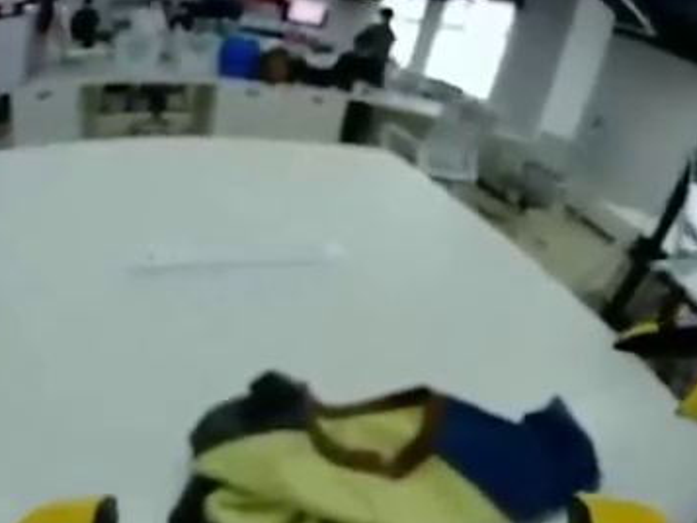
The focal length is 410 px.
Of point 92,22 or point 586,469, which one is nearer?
point 586,469

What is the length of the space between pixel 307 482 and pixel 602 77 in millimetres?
5513

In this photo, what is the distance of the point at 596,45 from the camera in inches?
134.23

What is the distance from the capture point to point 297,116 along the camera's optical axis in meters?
2.35

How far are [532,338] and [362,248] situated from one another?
287 mm

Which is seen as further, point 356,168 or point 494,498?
point 356,168

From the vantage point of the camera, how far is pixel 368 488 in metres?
0.24

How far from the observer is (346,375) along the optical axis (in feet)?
1.30

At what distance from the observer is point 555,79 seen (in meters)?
3.46

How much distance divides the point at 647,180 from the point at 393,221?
14.691 feet

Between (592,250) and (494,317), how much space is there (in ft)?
12.96

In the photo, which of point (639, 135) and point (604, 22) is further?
point (639, 135)

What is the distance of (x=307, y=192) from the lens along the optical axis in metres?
0.79

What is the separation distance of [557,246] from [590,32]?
2.37 metres

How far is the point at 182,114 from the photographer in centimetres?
406.7

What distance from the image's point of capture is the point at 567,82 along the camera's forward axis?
3538 mm

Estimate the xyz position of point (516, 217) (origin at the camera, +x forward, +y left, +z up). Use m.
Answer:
(3.848, -1.641, 0.471)

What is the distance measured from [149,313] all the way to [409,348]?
0.949 ft

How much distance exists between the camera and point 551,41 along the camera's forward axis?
340.0cm

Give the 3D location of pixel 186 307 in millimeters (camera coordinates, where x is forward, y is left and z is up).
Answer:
(426, 176, -46)

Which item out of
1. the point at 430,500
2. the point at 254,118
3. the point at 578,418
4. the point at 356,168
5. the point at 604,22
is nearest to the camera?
the point at 430,500

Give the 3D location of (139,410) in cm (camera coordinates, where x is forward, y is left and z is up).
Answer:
(29.8, 17.5, -11.9)

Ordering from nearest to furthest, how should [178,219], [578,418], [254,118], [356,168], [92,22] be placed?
[578,418] → [178,219] → [356,168] → [254,118] → [92,22]
